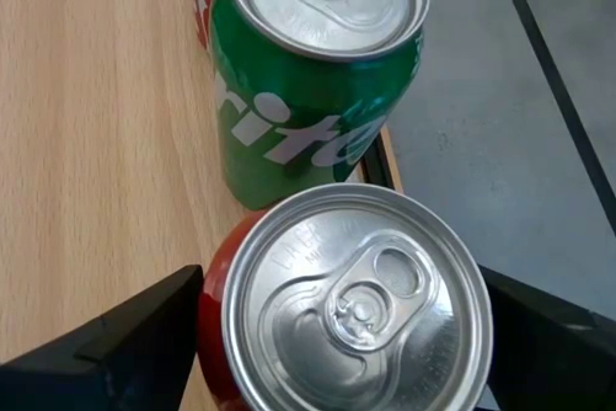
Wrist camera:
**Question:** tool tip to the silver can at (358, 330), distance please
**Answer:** Close to 3.3 centimetres.

